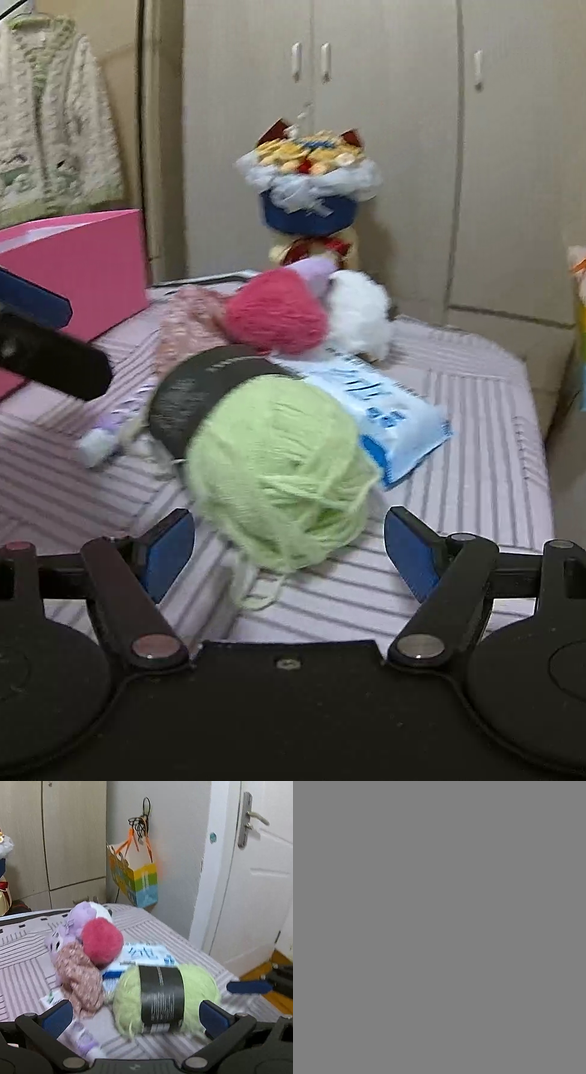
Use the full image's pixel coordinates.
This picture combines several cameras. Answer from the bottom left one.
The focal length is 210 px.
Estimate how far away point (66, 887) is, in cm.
103.6
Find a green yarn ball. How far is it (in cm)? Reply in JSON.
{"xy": [164, 998], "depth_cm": 19.1}
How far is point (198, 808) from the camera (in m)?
0.517
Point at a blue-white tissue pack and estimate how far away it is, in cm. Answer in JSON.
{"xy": [145, 954], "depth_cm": 30.0}
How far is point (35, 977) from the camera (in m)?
0.285
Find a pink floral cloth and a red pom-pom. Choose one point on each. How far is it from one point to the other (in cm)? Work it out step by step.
Pink floral cloth: pixel (81, 981), depth ~ 21.2 cm
Red pom-pom: pixel (102, 942), depth ~ 24.3 cm
Gap across the image ~ 4.6 cm
Depth gap = 24.3 - 21.2 = 3.1 cm
Straight-line distance = sqrt(gap across the image**2 + depth gap**2) = sqrt(4.6**2 + 3.1**2) = 5.5 cm
